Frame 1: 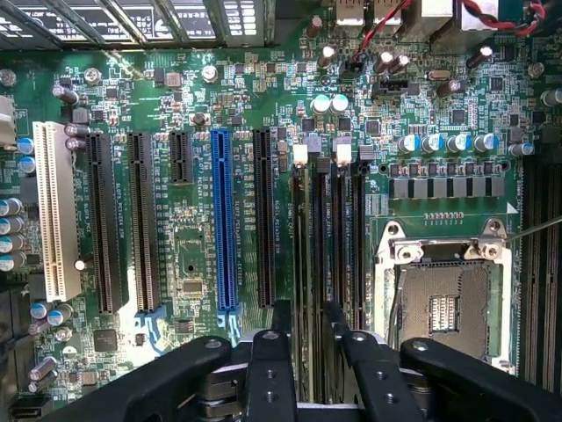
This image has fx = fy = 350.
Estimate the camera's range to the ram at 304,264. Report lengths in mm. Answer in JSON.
{"result_mm": 183}
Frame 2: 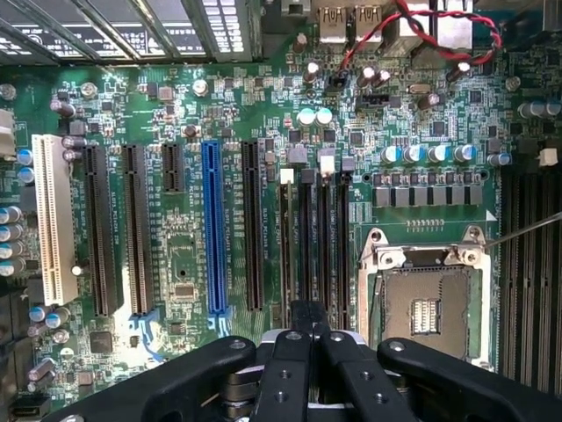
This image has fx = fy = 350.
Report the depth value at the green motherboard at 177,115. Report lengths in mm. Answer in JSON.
{"result_mm": 185}
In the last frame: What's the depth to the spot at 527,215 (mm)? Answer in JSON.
{"result_mm": 192}
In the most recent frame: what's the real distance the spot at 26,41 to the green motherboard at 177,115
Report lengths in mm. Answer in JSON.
{"result_mm": 72}
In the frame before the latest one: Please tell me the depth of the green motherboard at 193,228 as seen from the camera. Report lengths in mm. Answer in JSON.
{"result_mm": 182}
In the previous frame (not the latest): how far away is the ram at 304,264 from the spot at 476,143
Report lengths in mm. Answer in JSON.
{"result_mm": 112}
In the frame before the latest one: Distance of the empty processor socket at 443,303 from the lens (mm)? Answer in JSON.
{"result_mm": 188}
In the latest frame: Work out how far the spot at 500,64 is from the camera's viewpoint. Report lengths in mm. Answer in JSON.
{"result_mm": 190}
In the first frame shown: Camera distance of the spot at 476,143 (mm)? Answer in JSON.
{"result_mm": 182}
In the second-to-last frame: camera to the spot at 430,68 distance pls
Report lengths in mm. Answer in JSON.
{"result_mm": 180}
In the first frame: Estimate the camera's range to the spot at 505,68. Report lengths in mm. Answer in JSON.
{"result_mm": 182}
